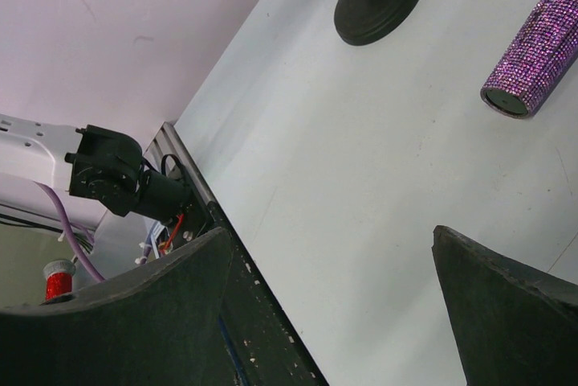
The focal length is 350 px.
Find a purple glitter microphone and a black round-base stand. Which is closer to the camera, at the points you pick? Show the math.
Purple glitter microphone: pixel (563, 23), depth ≈ 20.6 cm
Black round-base stand: pixel (366, 18), depth ≈ 37.7 cm
Depths: 20.6 < 37.7
Closer: purple glitter microphone
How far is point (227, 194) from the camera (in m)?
0.451
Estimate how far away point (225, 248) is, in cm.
14.2
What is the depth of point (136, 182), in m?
0.426
